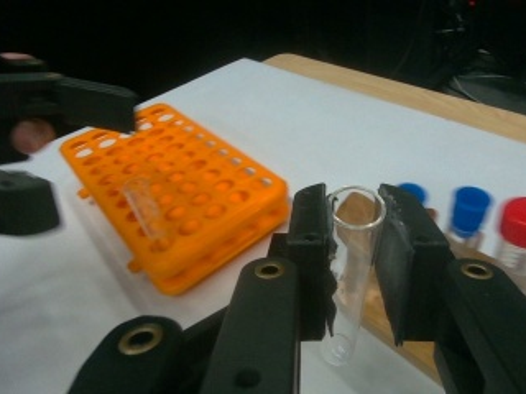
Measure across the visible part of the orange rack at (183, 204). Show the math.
True size ≈ 12.2 cm
Opposite edges: (114, 225), (227, 144)
Size in pixels = √((227 − 114)² + (225 − 144)²) = 139 px
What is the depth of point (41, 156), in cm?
45.4
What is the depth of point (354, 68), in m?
1.667
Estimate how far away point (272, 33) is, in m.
1.575
